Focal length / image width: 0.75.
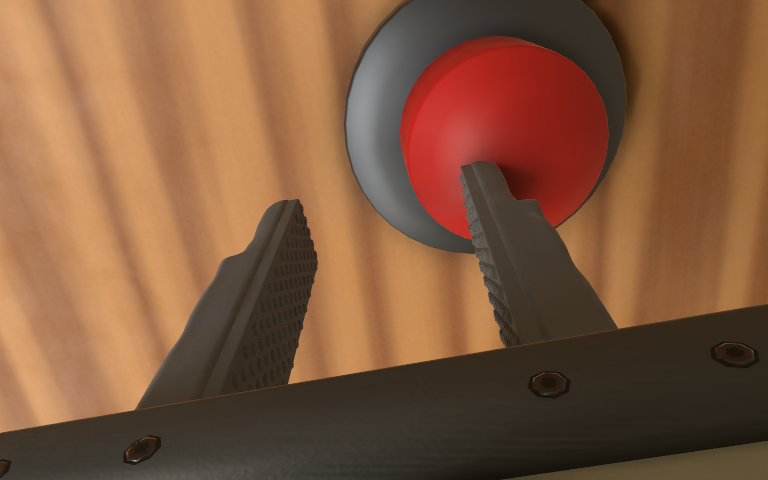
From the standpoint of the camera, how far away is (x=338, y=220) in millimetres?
249

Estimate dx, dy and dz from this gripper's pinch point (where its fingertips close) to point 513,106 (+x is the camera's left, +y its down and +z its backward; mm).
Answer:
(-38, -32, 13)

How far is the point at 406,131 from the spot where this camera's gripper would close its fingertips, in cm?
3.1

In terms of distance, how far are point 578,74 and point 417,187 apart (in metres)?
0.06

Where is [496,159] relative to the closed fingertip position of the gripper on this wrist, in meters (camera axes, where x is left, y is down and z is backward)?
(-0.033, -0.017, 0.010)

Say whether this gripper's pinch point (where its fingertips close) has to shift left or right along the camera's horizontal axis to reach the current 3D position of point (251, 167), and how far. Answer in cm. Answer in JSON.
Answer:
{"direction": "left", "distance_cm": 5.5}

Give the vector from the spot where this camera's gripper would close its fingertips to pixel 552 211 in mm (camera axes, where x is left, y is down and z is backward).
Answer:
(-55, -2, -6)

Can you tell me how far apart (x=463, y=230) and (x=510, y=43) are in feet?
0.21

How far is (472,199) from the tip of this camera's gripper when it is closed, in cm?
4.1

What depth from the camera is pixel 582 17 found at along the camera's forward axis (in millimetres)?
207

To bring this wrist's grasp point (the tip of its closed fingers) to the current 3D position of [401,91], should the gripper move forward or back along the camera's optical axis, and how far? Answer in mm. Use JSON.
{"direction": "forward", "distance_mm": 24}

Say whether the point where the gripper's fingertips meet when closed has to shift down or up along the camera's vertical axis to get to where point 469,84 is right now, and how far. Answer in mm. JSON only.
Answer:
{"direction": "up", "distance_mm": 40}

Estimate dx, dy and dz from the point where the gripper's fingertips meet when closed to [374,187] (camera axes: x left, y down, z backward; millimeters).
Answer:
(4, -13, -43)

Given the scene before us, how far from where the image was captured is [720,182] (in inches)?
9.91

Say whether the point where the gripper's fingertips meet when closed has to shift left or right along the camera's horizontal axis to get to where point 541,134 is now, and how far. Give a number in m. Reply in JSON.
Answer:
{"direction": "right", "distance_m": 0.046}

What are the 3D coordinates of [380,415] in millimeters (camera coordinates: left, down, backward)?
(0, 21, -68)

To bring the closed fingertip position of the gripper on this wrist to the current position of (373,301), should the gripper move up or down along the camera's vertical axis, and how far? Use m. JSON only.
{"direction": "down", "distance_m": 0.036}

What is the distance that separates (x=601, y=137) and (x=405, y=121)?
0.07 meters

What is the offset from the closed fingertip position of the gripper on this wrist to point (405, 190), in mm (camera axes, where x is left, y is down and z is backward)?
(-8, -12, -41)

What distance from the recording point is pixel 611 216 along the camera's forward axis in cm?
25.6
